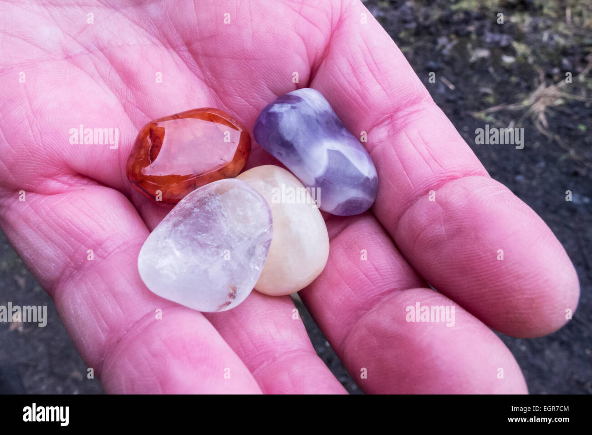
**Question:** distance the orange carnelian stone @ column 187, row 153 and the cream white stone @ column 290, row 232
Report lengths in cm.
**Answer:** 2.4 centimeters

**Question:** distance the tumbled stone @ column 209, row 247 and the purple amethyst stone @ column 319, row 151
Report lengths in cm.
**Answer:** 2.8 centimeters

**Question:** What gripper opening do I need for the orange carnelian stone @ column 187, row 153 in cm?
**Answer:** 1.4 centimeters

**Question:** Looking at this picture, how long is the orange carnelian stone @ column 187, row 153 in cm?
**Answer:** 2.3 centimeters

**Question:** Looking at the tumbled stone @ column 209, row 247, how wide is it in cm?
**Answer:** 1.9 centimeters

**Question:** I need the length of the purple amethyst stone @ column 319, row 151. Report lengths in cm.
**Answer:** 2.6 centimeters

